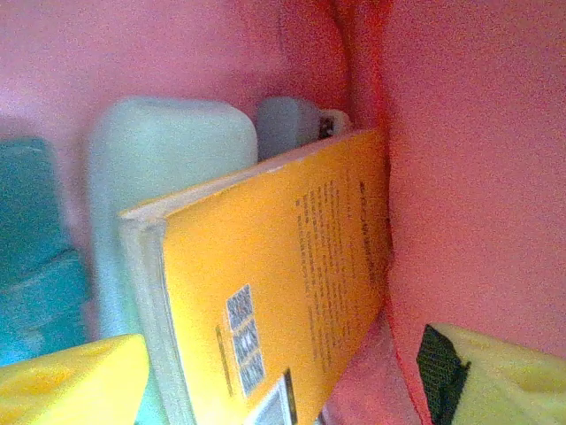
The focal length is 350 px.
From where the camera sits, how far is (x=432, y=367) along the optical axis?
8.6 cm

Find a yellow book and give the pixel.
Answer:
[283, 266]

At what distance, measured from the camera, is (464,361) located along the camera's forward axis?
7.1cm

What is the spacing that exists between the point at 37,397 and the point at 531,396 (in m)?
0.088

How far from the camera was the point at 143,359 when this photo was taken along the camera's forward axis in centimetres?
9.2

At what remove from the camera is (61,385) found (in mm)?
66

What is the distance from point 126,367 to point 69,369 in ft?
0.047

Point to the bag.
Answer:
[478, 177]

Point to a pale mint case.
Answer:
[168,150]

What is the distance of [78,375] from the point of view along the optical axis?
0.223ft

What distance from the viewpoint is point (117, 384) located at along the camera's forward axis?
0.078 meters

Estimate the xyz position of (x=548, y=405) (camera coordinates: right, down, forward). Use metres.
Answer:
(0.044, 0.031, 0.056)

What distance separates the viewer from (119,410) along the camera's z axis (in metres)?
0.079

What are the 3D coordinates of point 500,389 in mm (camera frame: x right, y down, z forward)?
(39, 31, 60)

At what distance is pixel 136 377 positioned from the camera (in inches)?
3.46
